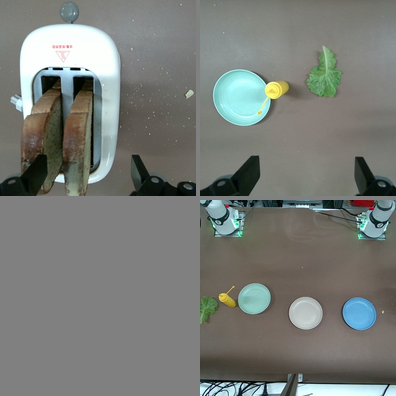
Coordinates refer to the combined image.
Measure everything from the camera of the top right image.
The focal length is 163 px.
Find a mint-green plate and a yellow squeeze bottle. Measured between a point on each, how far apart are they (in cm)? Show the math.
Mint-green plate: at (240, 97), depth ≈ 58.2 cm
Yellow squeeze bottle: at (276, 89), depth ≈ 43.3 cm
Difference in the image plane ≈ 16.9 cm
Depth difference = 58.2 - 43.3 = 14.9 cm
Straight-line distance = √(difference in the image plane² + depth difference²) = √(16.9² + 14.9²) = 22.5 cm
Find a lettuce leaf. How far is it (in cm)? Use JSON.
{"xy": [325, 77], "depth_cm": 56.7}
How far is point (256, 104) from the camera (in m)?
0.586
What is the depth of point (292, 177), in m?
0.648
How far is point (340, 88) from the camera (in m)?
0.591
